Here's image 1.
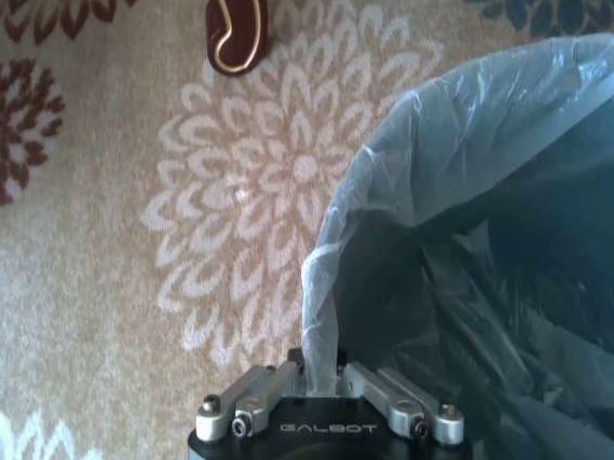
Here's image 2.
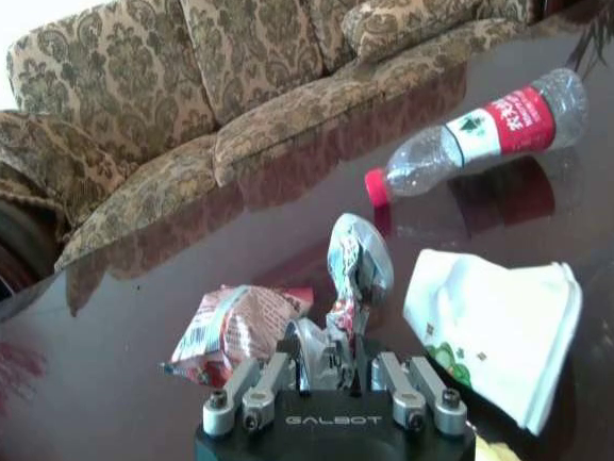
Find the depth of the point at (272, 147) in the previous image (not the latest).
54.9cm.
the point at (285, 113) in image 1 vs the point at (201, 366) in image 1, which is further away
The point at (285, 113) in image 1.
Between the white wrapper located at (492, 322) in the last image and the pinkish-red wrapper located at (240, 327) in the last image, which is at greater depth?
The pinkish-red wrapper.
